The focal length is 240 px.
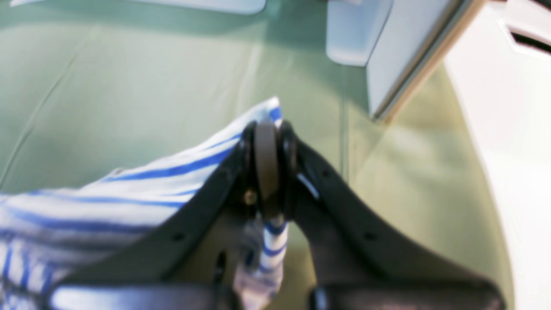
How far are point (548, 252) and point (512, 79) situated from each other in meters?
0.26

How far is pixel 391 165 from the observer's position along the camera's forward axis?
282 mm

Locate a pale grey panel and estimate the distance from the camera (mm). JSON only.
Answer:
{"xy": [400, 55], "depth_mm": 255}

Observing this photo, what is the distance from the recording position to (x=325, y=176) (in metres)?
0.08

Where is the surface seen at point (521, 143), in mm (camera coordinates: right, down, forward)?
(329, -16, 312)

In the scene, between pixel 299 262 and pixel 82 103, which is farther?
pixel 82 103

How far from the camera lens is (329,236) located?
2.75 inches

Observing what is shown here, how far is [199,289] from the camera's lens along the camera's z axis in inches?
1.49

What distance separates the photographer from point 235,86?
1.053 feet

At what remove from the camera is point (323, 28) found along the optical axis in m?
0.39

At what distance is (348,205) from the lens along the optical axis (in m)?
0.07

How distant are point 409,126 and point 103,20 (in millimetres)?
480

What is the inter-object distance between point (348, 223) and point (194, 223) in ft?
0.13

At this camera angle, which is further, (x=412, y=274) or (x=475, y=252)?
(x=475, y=252)

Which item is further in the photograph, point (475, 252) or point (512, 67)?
point (512, 67)

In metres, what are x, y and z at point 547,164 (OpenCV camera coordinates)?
(0.352, 0.012, 0.299)

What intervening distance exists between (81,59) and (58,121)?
10.4 cm

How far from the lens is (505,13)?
0.44 m
